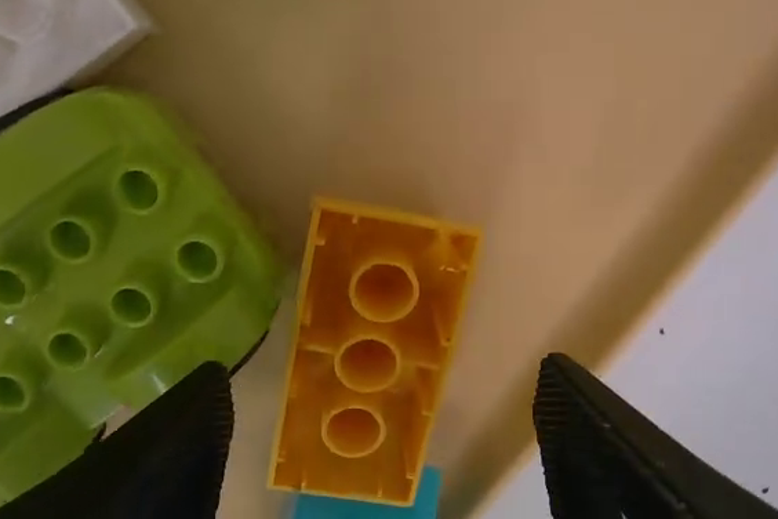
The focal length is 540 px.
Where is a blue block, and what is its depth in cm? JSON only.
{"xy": [428, 497], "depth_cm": 12.5}
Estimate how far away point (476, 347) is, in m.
0.134
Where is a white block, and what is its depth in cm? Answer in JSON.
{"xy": [20, 8], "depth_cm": 9.4}
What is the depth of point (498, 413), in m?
0.139
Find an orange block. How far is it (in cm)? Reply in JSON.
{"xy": [367, 360], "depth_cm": 11.1}
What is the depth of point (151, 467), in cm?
6.3
